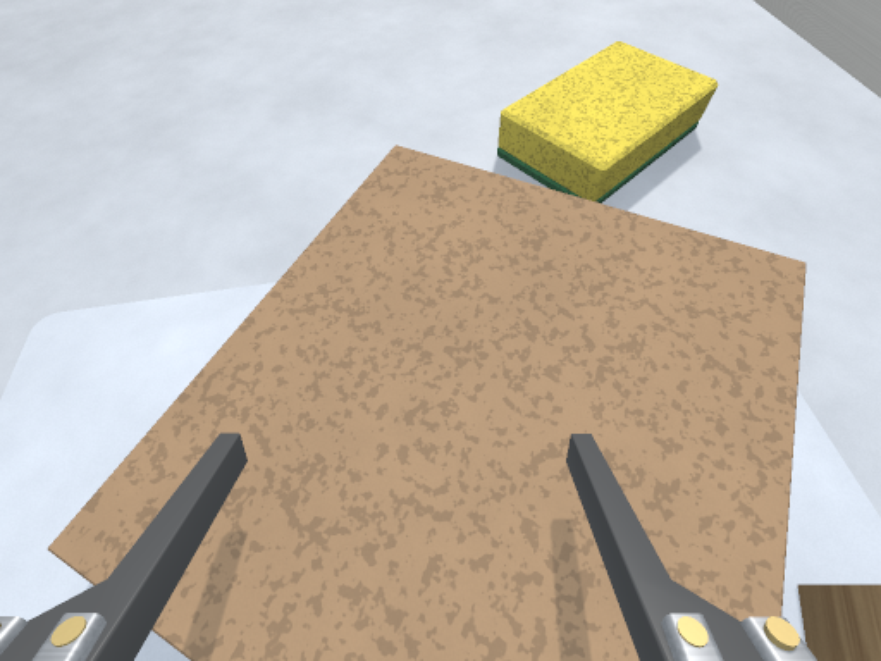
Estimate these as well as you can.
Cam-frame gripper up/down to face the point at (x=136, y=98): up
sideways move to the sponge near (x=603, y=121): right: 10.1 cm
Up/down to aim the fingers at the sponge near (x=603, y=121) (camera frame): up
